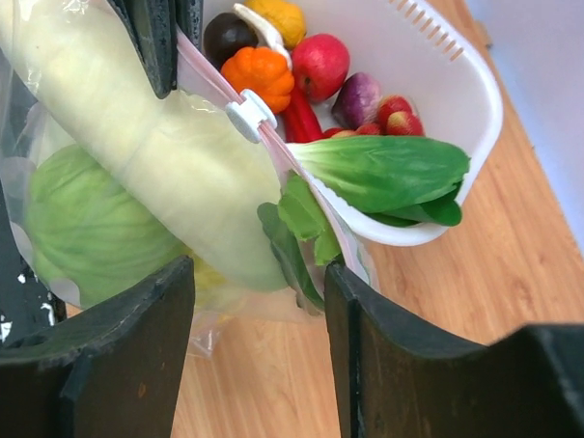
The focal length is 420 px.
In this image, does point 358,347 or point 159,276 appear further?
point 159,276

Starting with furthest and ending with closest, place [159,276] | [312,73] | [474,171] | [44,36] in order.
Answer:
1. [312,73]
2. [474,171]
3. [44,36]
4. [159,276]

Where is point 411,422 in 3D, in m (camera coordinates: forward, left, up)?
(0.061, -0.017, -0.030)

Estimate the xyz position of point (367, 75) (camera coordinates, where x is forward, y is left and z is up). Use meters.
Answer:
(0.506, -0.091, 0.174)

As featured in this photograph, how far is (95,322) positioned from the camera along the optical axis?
0.290 feet

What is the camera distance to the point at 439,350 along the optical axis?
0.07m

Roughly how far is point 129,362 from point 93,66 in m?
0.13

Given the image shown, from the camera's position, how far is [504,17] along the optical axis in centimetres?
72.5

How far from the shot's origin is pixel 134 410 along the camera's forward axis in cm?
9.0

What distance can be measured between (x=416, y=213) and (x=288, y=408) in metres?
0.23

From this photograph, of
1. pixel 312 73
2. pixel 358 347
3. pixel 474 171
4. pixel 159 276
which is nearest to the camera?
pixel 358 347

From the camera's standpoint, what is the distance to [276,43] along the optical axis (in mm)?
474

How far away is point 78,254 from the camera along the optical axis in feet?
0.67

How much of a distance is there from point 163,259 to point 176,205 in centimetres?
4.5

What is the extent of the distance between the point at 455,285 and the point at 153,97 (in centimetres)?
47.4

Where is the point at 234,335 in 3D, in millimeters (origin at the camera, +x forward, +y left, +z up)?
(409, 58, -115)

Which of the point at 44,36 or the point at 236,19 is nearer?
the point at 44,36

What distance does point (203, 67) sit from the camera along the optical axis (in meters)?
0.14

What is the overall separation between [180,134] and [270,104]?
1.002ft

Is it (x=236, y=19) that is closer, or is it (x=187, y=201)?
(x=187, y=201)

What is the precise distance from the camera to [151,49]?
13.4cm

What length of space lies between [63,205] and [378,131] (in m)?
0.36

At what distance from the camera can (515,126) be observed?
2.287ft
